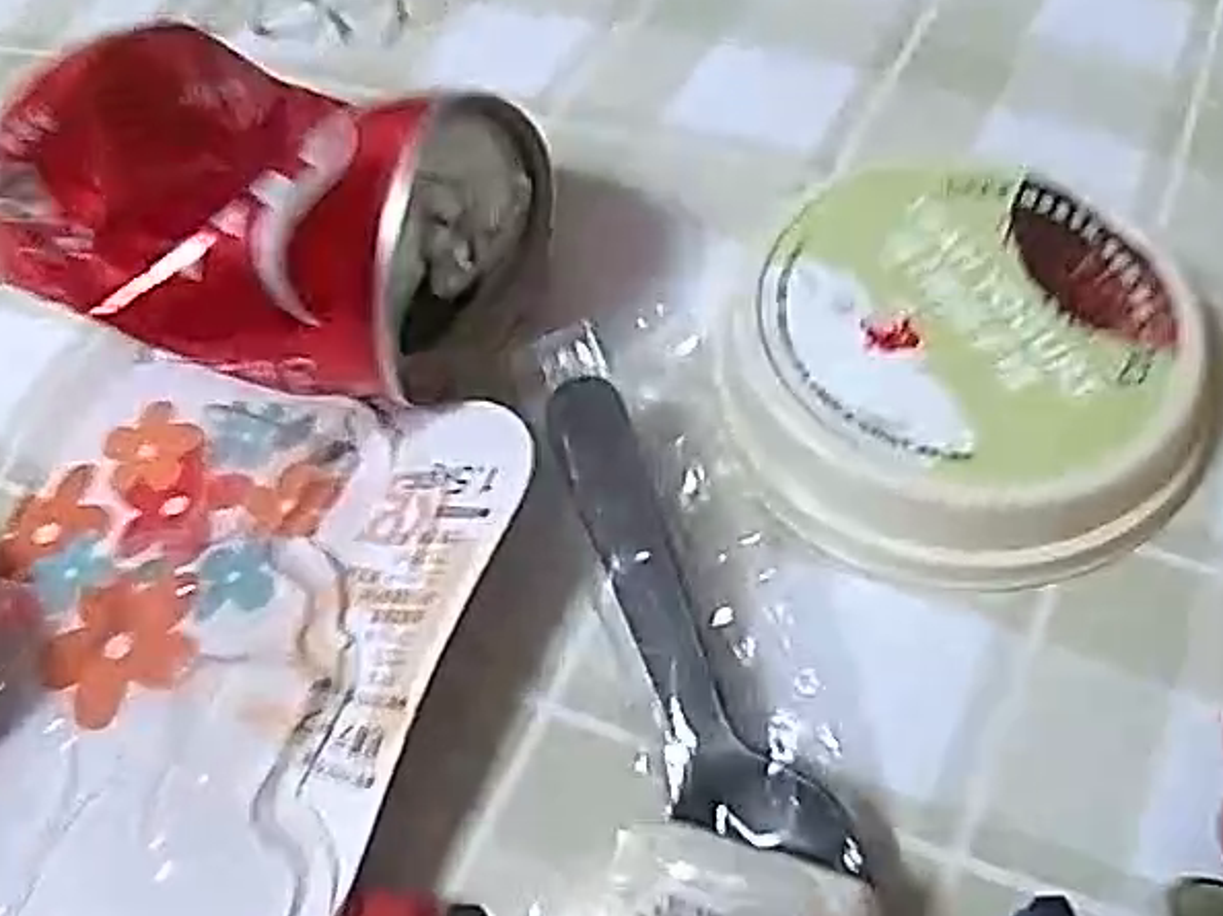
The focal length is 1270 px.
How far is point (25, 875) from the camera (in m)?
0.174
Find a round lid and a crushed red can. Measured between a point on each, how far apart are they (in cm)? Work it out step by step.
Round lid: at (960, 379), depth ≈ 19.9 cm
Crushed red can: at (297, 239), depth ≈ 17.4 cm
Difference across the image ≈ 10.3 cm
Depth difference = 19.9 - 17.4 = 2.5 cm
Straight-line distance = √(difference across the image² + depth difference²) = √(10.3² + 2.5²) = 10.6 cm
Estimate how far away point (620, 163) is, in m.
0.252
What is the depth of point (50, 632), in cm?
20.1
